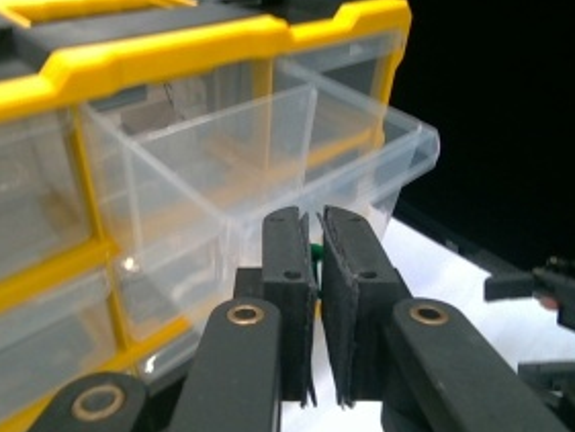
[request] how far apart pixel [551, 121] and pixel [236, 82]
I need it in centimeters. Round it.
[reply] Roughly 88 cm.
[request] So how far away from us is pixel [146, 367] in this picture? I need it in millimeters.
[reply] Its depth is about 309 mm.
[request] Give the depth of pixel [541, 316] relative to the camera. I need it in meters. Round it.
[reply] I'd estimate 0.51 m.
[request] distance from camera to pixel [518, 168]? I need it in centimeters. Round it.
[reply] Approximately 103 cm.
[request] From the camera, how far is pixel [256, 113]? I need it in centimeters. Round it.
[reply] Looks like 22 cm.
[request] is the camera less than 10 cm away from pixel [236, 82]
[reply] nope
